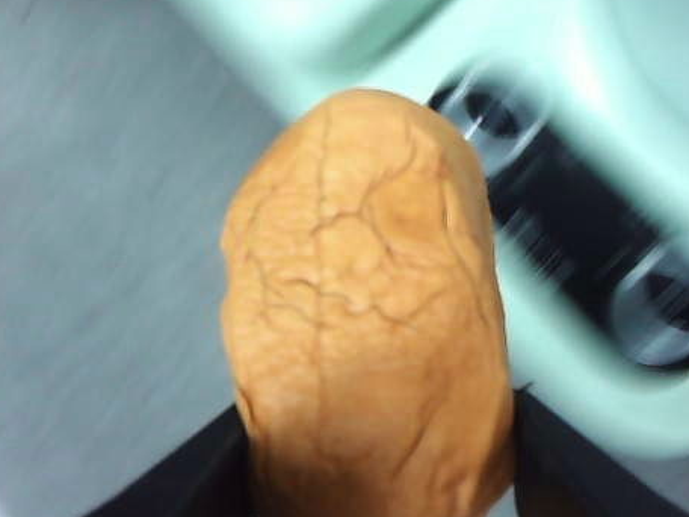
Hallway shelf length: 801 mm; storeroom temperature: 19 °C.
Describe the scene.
A large orange-brown object with a creased surface fills the middle of the view, close to the camera, with dark gripper parts on either side of it at the bottom. Behind it is a blurry pale green object with a black panel and round silvery parts. The rest of the background is a plain grey surface.
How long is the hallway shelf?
801 mm
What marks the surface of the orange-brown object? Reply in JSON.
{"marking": "dark, branching, vein-like creases"}
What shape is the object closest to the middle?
A rounded, elongated oval
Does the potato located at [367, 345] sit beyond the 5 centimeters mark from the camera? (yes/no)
Yes
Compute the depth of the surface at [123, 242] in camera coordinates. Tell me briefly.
Maybe 31.6 centimeters.
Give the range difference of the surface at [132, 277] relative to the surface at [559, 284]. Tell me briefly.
The surface at [132, 277] is farther by 7.5 centimeters.
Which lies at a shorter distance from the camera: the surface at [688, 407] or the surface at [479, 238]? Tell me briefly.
The surface at [479, 238] is the nearer one.
